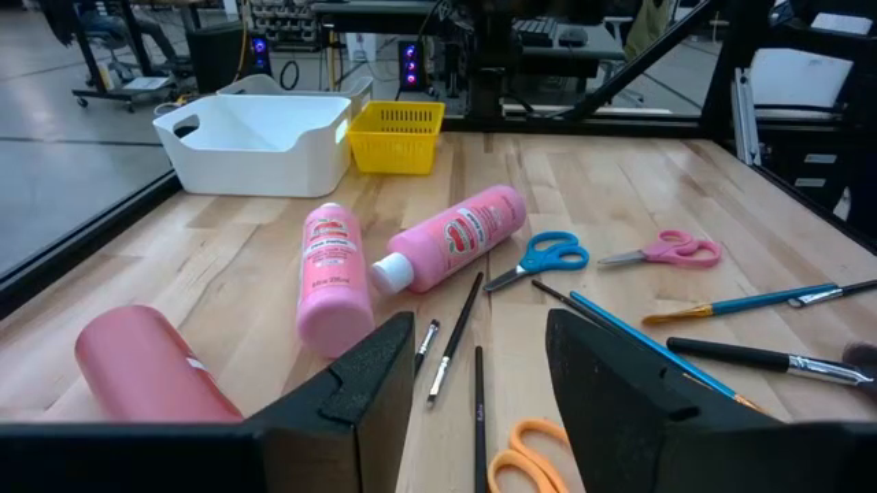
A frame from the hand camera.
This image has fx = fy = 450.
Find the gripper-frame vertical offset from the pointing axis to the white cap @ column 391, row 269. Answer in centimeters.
6.8 centimeters down
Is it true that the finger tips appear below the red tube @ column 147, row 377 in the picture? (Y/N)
N
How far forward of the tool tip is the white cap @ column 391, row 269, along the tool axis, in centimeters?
20.6 centimeters
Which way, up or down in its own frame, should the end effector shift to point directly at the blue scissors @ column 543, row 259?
Down
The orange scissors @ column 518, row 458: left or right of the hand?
Right
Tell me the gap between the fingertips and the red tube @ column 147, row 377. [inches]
7.5 inches
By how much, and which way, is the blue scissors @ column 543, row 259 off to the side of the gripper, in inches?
3.1 inches to the right
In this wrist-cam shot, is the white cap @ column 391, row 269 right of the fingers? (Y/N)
N
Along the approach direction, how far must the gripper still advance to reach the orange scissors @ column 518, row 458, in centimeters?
8.6 centimeters
